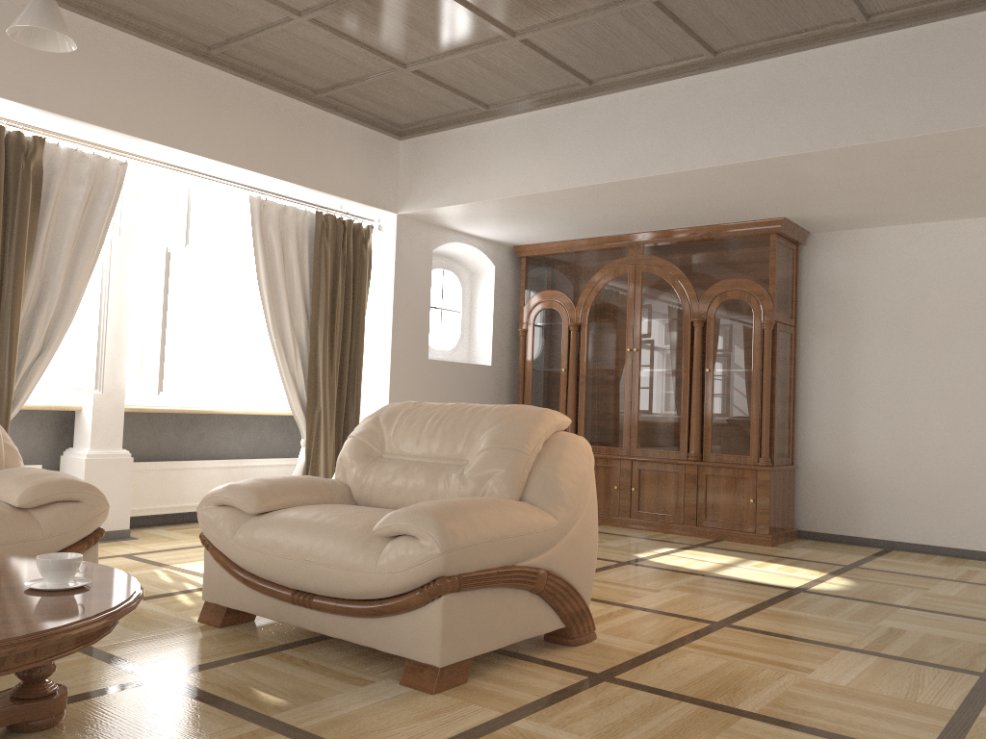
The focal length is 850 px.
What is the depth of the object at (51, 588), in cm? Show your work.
Edge pixels: (24, 586), (90, 582)
Real span ≈ 16.5 cm
Span in the image = √((90 − 24)² + (586 − 582)²) = 66 px
Depth = focal length × real span ÷ span in the image = 850 × 16.5 ÷ 66 = 212.5 cm
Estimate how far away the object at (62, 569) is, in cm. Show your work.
Edge pixels: (36, 559), (82, 559)
Real span ≈ 11.4 cm
Span in the image = 82 − 36 = 46 px
Depth = focal length × real span ÷ span in the image = 850 × 11.4 ÷ 46 = 210.7 cm
